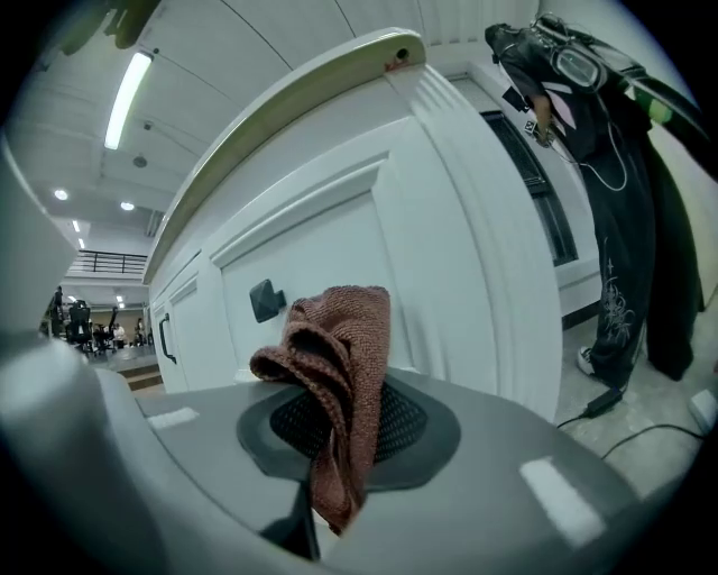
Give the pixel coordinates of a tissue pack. not found
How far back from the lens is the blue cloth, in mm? can't see any blue cloth
